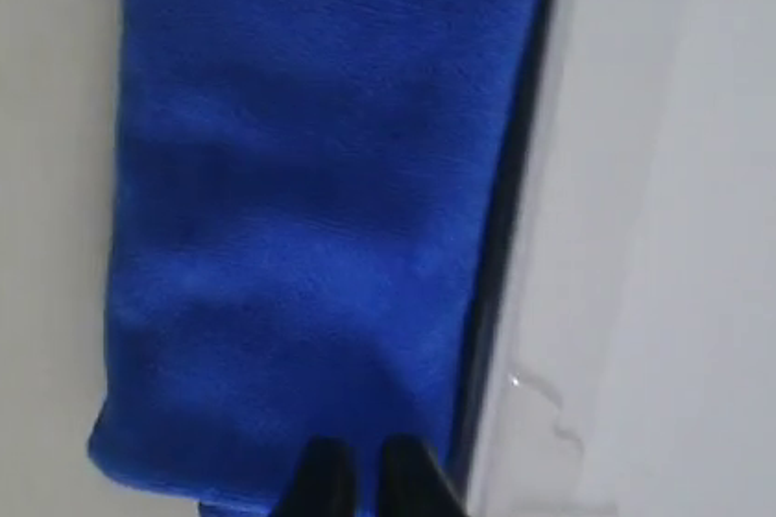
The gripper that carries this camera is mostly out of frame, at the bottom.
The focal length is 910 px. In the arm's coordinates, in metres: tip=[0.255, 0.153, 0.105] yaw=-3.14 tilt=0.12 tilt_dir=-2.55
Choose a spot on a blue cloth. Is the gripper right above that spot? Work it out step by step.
Blue cloth: at (331, 8)
Spot straight below the gripper: (332, 300)
Gap right in the image: about -0.001 m
Gap up in the image: about 0.061 m
Image right, in the arm's axes = (cos(yaw), sin(yaw)) = (cos(-3.14), sin(-3.14)) = (-1.000, -0.002)
Image up, in the arm's axes = (-sin(yaw), cos(yaw)) = (0.002, -1.000)
Move = gap right * image right + gap up * image up = -0.001 * (-1.000, -0.002) + 0.061 * (0.002, -1.000) = (0.001, -0.061) m
New position = tip + move = (0.255, 0.153) + (0.001, -0.061) = (0.256, 0.092) m
Distance to move = sqrt(0.001^2 + (-0.061)^2) = 0.061 m
Lined up (within 0.02 m)? 0.061 >= 0.02, so no
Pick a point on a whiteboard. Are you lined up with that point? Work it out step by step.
Whiteboard: at (741, 290)
Spot straight below the gripper: (332, 300)
Gap right in the image: about 0.108 m
Gap up in the image: about -0.008 m
Image right, in the arm's axes = (cos(yaw), sin(yaw)) = (cos(-3.14), sin(-3.14)) = (-1.000, -0.002)
Image up, in the arm's axes = (-sin(yaw), cos(yaw)) = (0.002, -1.000)
Move = gap right * image right + gap up * image up = 0.108 * (-1.000, -0.002) + (-0.008) * (0.002, -1.000) = (-0.108, 0.008) m
New position = tip + move = (0.255, 0.153) + (-0.108, 0.008) = (0.147, 0.161) m
Distance to move = sqrt((-0.108)^2 + 0.008^2) = 0.108 m
Lined up (within 0.02 m)? 0.108 >= 0.02, so no
